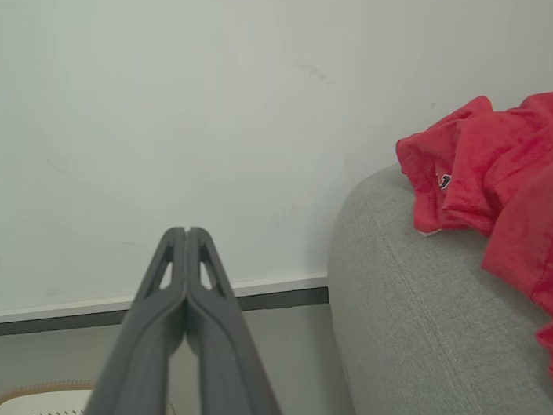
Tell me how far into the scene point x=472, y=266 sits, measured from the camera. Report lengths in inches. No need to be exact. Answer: approximately 12 in
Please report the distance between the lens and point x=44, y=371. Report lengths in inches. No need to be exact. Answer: approximately 26 in
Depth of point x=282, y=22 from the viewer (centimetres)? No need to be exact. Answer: approximately 51 cm
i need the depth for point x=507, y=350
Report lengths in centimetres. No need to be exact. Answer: approximately 26 cm
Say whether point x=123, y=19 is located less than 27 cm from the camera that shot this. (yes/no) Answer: no
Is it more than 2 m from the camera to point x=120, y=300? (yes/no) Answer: no
